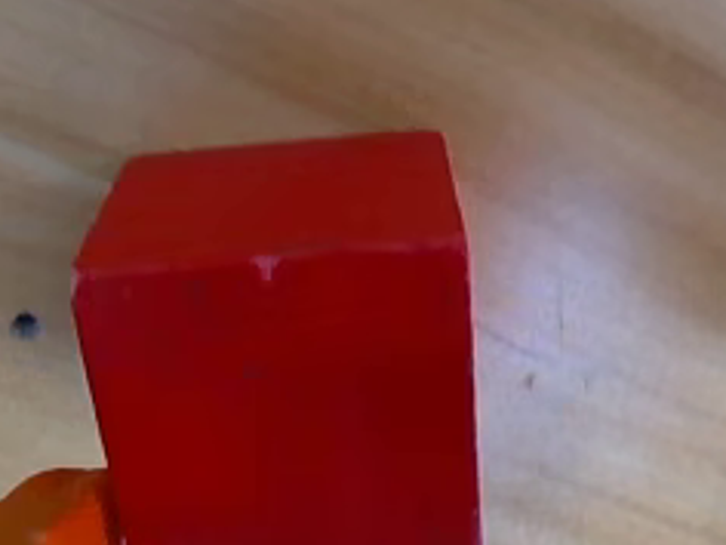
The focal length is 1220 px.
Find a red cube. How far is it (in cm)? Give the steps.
Position in the image: (272, 290)
Endpoints: (90, 379), (470, 347)
Apparent size = √((470 − 90)² + (379 − 347)²) = 381 px
True size ≈ 3.9 cm
Distance = focal length × true size / apparent size = 1220 × 3.9 / 381 = 12.5 cm
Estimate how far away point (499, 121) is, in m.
0.153
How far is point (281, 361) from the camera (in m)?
0.124
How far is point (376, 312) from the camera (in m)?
0.122
